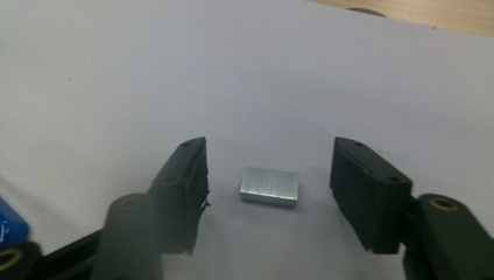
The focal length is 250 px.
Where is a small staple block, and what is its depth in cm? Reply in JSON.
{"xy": [269, 187], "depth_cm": 10.7}
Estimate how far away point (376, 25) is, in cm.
17.3
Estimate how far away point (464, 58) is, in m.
0.150
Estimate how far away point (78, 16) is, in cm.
20.1
